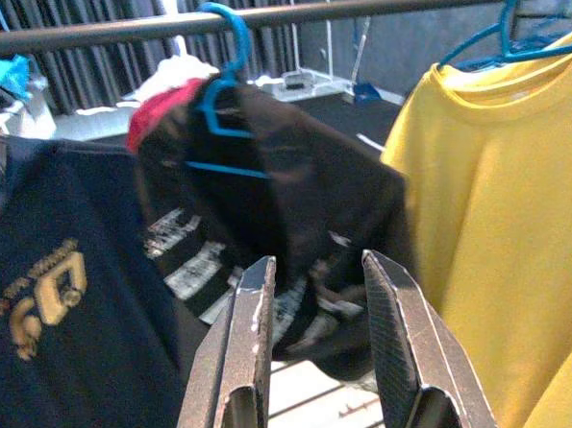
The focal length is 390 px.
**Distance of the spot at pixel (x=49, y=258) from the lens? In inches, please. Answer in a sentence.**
Along the camera's viewing axis, the spot at pixel (x=49, y=258) is 17 inches out.

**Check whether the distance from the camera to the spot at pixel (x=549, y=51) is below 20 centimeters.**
no

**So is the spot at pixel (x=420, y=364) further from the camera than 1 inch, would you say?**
yes

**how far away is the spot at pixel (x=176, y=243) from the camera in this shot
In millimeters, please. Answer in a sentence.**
The spot at pixel (x=176, y=243) appears at a camera distance of 439 millimeters.

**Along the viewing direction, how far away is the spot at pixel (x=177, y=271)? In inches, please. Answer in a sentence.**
The spot at pixel (x=177, y=271) has a depth from the camera of 18 inches.

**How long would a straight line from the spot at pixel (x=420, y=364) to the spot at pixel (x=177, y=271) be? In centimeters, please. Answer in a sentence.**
The Euclidean distance from the spot at pixel (x=420, y=364) to the spot at pixel (x=177, y=271) measures 41 centimeters.

